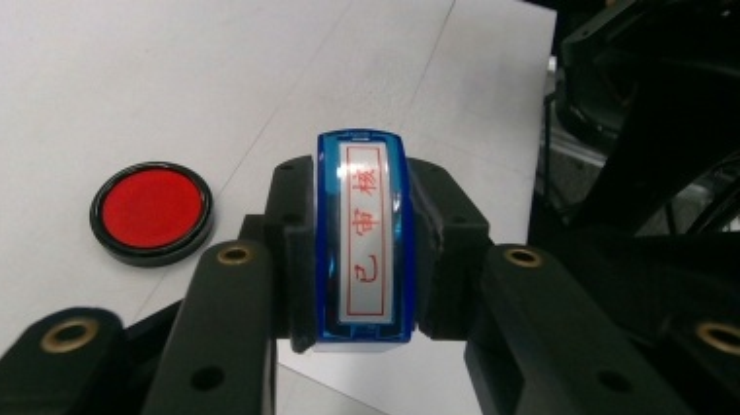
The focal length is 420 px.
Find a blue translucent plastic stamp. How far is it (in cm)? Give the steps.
Location: (365, 299)
Edges: (365, 131), (365, 347)
Size in the image = 347 - 131 = 216 px
Actual size: about 5.4 cm
Depth = focal length * actual size / size in the image = 420 * 5.4 / 216 = 10.5 cm
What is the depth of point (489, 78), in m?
0.375
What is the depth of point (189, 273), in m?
0.241
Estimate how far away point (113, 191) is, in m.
0.250
